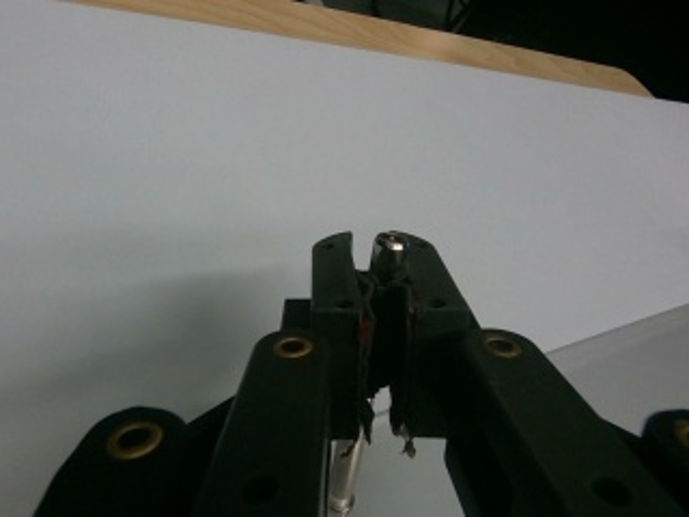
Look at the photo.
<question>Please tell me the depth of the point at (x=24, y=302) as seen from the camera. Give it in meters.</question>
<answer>About 0.110 m.</answer>
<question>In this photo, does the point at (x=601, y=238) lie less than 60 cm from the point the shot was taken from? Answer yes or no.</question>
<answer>yes</answer>
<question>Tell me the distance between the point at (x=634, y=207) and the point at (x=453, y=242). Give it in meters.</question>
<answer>I get 0.168 m.</answer>
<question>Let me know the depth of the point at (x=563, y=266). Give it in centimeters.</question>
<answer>22.3 cm.</answer>
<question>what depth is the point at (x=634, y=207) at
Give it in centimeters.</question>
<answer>Estimated at 29.6 cm.</answer>
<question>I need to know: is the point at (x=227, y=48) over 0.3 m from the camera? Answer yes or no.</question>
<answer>no</answer>
